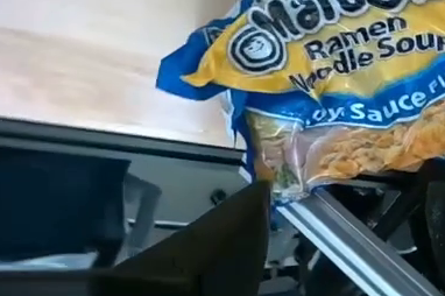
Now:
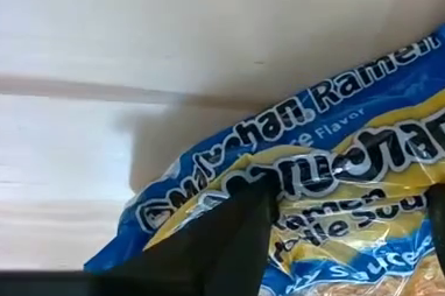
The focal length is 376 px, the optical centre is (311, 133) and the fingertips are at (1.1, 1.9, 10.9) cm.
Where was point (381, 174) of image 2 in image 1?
[402, 4]
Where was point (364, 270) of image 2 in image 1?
[379, 110]
